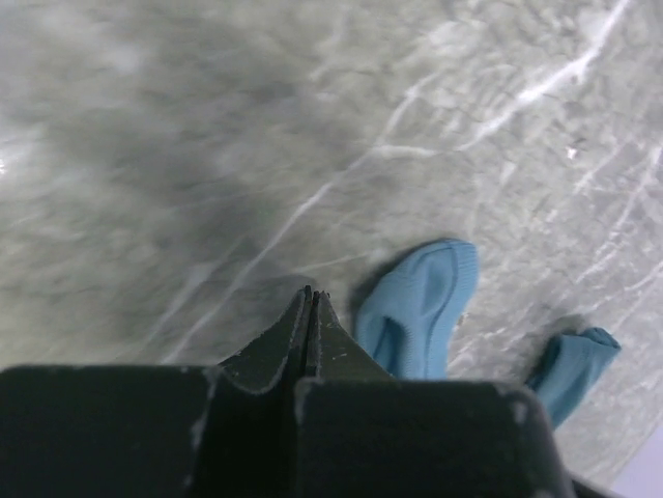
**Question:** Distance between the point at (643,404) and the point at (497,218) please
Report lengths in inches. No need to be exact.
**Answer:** 19 inches

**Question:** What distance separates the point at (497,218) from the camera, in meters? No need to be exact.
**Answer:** 0.20 meters

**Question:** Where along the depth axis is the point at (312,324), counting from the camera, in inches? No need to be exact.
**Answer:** 4 inches

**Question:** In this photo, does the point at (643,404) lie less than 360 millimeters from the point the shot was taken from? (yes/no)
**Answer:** no

